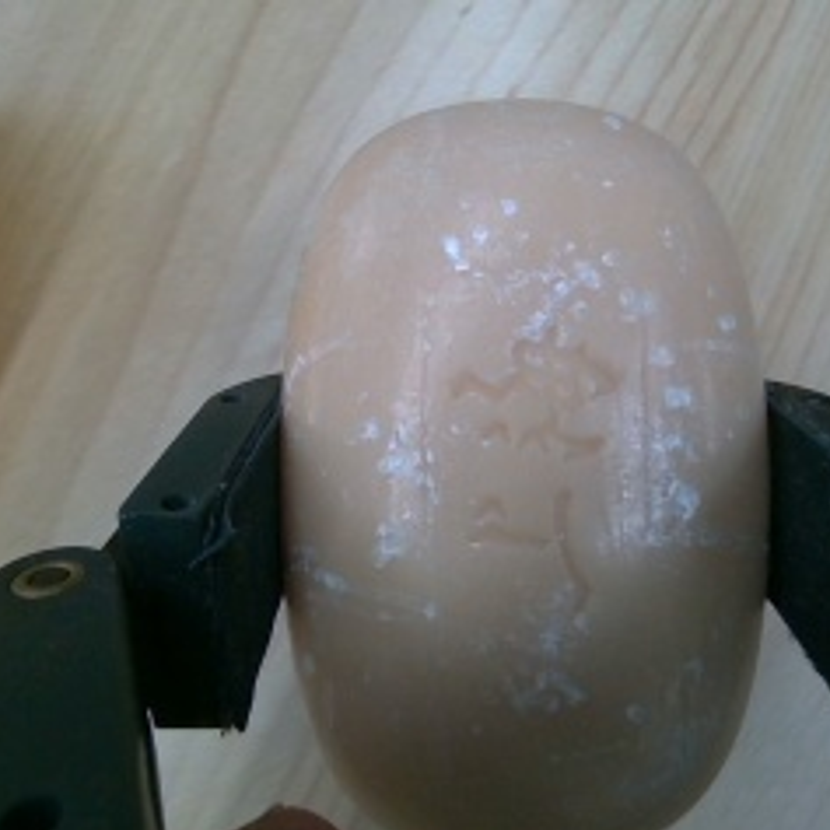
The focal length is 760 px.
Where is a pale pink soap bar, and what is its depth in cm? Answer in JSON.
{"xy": [527, 474], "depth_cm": 7.0}
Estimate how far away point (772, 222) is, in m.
0.123
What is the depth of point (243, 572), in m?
0.074
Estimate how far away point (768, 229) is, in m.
0.123
